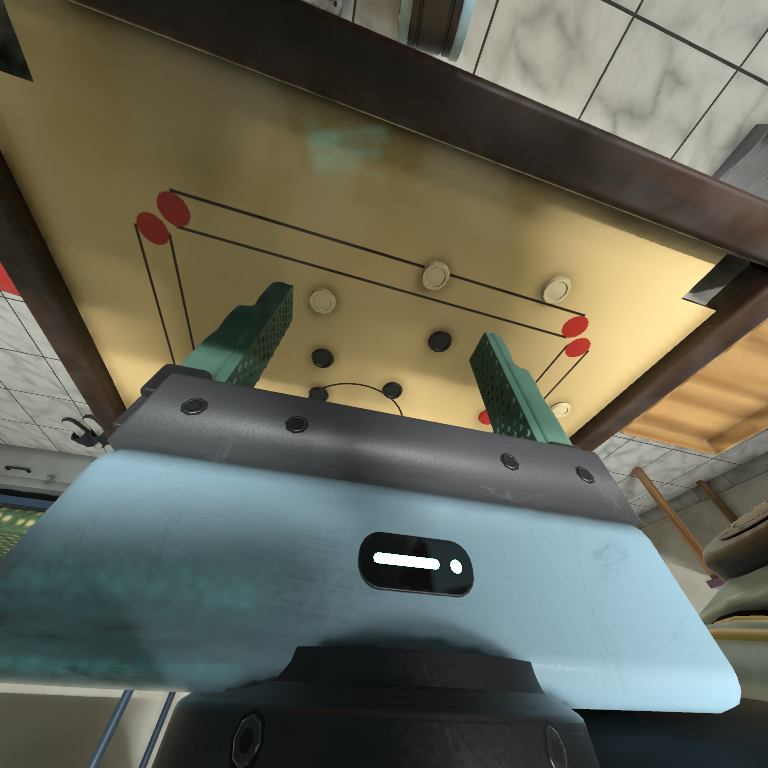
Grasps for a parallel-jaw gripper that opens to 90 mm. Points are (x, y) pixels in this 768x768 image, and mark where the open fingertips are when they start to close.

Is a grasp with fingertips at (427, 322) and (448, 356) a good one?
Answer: Yes

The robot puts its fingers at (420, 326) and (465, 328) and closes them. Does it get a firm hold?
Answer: No

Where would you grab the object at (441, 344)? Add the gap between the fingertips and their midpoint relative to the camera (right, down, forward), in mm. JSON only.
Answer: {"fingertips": [[419, 344], [460, 334]], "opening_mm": 52, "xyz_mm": [72, -57, 358]}

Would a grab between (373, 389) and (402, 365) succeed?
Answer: No

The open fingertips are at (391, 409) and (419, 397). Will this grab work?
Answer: No

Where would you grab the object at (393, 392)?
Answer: [[378, 394], [406, 382]]

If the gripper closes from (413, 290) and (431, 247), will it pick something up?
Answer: No

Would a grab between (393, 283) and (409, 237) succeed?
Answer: No

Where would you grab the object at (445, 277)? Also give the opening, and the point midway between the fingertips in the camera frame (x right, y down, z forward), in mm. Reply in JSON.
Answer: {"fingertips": [[430, 251], [436, 294]], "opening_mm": 48, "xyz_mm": [54, -120, 304]}

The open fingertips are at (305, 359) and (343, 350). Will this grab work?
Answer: No

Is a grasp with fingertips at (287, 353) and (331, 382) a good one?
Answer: No

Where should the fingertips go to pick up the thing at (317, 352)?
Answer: [[316, 342], [329, 369]]

